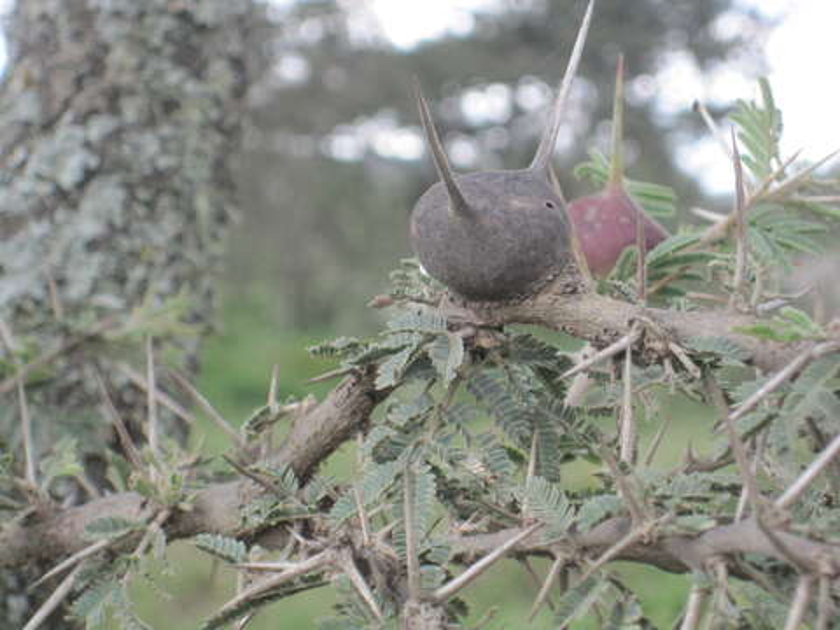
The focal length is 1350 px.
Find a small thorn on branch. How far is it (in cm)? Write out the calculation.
Location: (480, 566)
Endpoints: (433, 601), (541, 524)
Size in the image = √((541 - 433)² + (601 - 524)²) = 133 px
Real size ≈ 2.2 cm
Distance from the camera = focal length × real size / size in the image = 1350 × 2.2 / 133 = 22.3 cm
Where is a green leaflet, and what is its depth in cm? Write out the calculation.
Location: (223, 546)
Endpoints: (193, 539), (247, 555)
Size in the image = √((247 - 193)² + (555 - 539)²) = 56 px
Real size ≈ 1.1 cm
Distance from the camera = focal length × real size / size in the image = 1350 × 1.1 / 56 = 26.5 cm
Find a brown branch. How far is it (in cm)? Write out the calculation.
Location: (623, 315)
Endpoints: (466, 305), (802, 347)
Size in the image = √((802 - 466)² + (347 - 305)²) = 339 px
Real size ≈ 6.4 cm
Distance from the camera = focal length × real size / size in the image = 1350 × 6.4 / 339 = 25.5 cm
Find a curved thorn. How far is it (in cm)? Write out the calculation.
Location: (441, 158)
Endpoints: (415, 79), (462, 216)
Size in the image = √((462 - 415)² + (216 - 79)²) = 145 px
Real size ≈ 2.7 cm
Distance from the camera = focal length × real size / size in the image = 1350 × 2.7 / 145 = 25.1 cm
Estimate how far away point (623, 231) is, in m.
0.311
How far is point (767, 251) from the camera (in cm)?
29.7
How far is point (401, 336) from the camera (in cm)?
26.5
